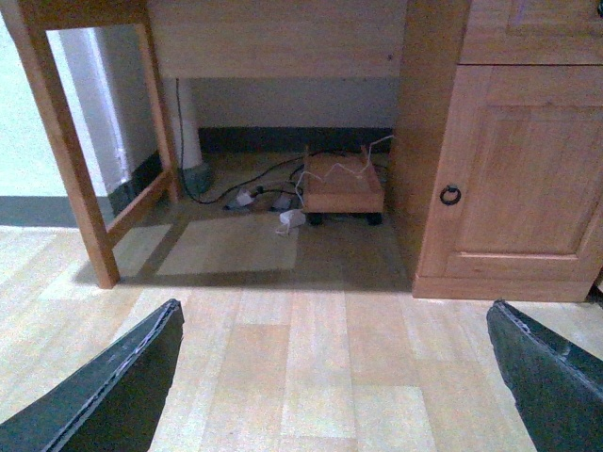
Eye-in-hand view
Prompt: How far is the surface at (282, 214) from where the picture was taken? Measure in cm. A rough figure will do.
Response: I'd estimate 123 centimeters.

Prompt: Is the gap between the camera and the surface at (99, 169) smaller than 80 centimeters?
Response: Nope.

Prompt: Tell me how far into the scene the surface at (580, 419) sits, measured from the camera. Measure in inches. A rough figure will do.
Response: That's 3 inches.

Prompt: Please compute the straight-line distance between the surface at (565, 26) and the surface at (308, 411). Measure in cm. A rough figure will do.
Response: 79 centimeters

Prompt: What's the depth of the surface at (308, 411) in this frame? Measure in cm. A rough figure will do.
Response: Estimated at 66 centimeters.

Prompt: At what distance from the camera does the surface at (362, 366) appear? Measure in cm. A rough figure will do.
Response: It's about 74 centimeters away.

